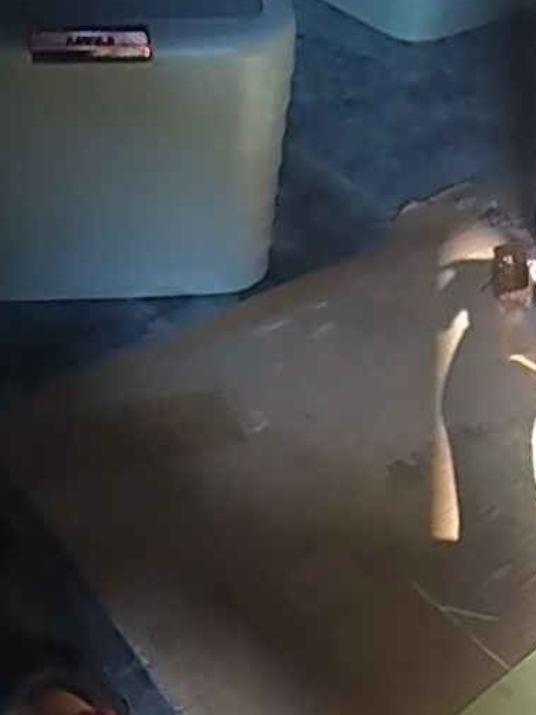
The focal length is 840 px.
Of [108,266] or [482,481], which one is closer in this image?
[482,481]

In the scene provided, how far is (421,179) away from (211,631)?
433 mm

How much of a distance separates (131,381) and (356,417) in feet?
0.43

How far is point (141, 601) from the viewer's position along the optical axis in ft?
1.25

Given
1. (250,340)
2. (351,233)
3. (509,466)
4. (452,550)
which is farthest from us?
(351,233)

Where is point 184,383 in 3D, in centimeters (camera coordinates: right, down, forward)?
(-4.9, 1.6, 48.9)

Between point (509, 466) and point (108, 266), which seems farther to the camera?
point (108, 266)

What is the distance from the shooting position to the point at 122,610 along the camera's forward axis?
375mm

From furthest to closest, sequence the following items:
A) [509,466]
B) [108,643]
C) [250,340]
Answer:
[250,340] → [509,466] → [108,643]

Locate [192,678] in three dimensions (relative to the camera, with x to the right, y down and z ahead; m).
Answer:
(-0.033, 0.142, 0.355)

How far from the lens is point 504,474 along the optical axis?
45.8cm

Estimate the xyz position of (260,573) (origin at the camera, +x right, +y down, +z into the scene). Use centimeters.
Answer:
(-0.3, 10.5, 39.9)

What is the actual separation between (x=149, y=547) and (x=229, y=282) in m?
0.21

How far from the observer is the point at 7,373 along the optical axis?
469 mm

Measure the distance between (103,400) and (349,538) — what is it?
155 millimetres

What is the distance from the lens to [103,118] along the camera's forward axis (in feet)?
1.53

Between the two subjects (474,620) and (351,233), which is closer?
(474,620)

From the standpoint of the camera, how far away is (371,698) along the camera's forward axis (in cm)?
35.5

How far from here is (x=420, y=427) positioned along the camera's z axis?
476mm

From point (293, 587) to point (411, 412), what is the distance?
0.14 metres

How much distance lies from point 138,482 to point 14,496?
0.06 metres

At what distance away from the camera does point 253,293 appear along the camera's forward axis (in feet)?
1.84

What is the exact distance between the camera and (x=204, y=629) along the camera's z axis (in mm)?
375
